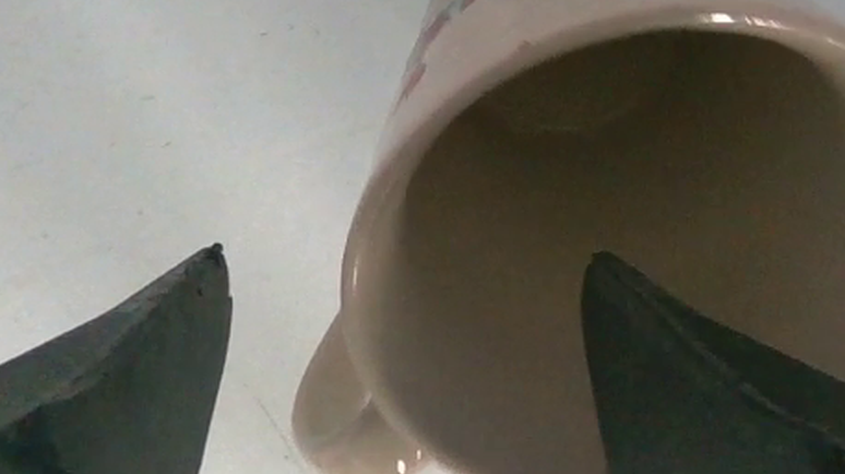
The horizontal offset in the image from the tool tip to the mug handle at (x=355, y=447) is 10 mm to the left.
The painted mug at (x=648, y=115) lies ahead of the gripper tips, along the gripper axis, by 74 mm.
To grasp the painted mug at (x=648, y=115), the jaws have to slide right.
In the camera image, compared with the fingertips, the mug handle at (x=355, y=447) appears lower.
